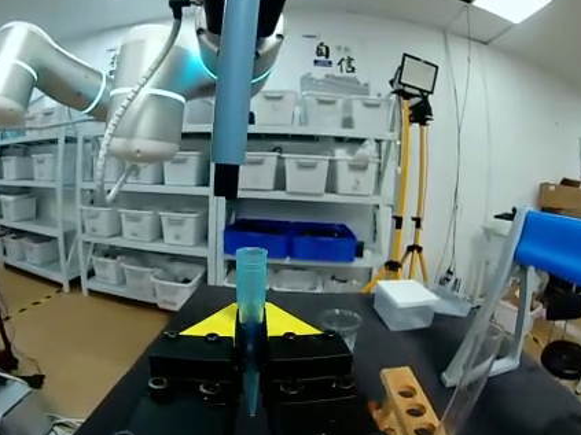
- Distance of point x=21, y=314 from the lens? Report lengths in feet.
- 4.4 ft
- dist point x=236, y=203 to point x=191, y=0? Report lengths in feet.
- 7.3 ft
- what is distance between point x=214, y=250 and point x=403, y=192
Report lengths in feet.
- 4.2 ft
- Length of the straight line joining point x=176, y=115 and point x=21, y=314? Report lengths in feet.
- 7.3 ft
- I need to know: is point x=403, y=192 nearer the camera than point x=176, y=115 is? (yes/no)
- no
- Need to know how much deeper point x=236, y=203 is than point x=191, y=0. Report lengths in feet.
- 7.2 ft
